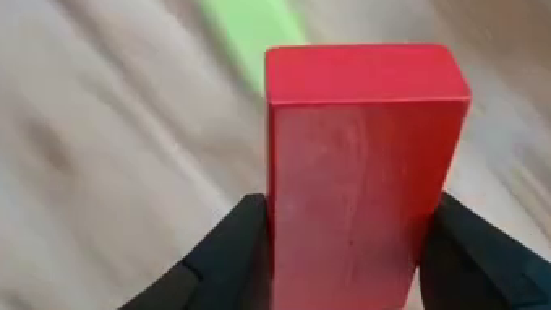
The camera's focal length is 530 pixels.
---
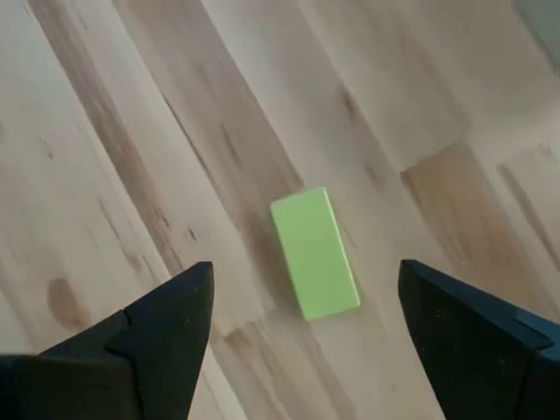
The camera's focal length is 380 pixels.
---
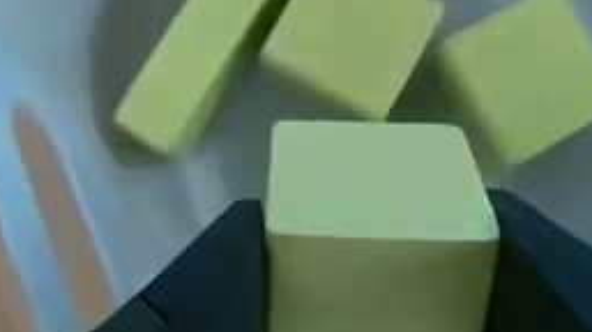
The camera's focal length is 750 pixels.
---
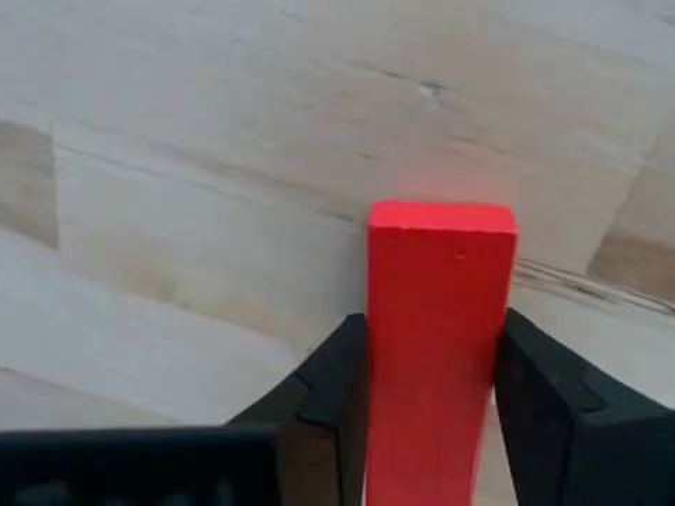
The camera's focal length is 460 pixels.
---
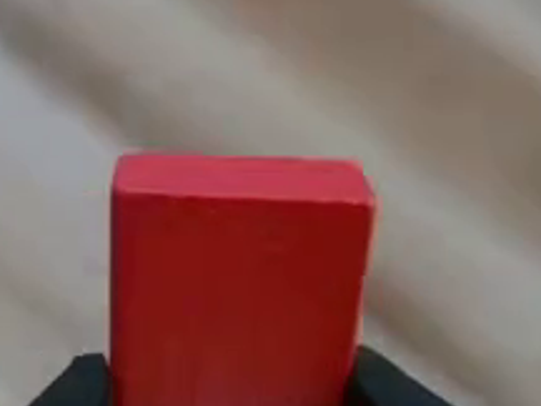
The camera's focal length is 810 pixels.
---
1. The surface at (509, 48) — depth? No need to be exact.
about 25 centimetres
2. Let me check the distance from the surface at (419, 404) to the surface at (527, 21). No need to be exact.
about 18 centimetres
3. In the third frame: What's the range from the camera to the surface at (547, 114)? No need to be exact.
about 16 centimetres
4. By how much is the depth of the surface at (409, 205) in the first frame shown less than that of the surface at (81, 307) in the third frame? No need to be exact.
10 centimetres
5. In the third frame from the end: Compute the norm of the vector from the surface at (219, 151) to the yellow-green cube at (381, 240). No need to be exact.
about 10 centimetres
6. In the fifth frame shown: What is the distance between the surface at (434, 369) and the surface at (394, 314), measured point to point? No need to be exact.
about 2 centimetres
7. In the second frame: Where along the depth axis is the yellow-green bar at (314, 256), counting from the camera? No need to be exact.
about 19 centimetres
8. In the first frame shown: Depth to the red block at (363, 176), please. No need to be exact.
about 8 centimetres
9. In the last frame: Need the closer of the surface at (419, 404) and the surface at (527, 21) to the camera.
the surface at (419, 404)
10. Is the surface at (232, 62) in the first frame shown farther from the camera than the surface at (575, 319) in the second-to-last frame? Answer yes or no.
yes
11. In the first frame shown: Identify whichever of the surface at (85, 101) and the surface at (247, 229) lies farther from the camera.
the surface at (85, 101)
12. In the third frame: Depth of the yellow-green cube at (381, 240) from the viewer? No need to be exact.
about 9 centimetres
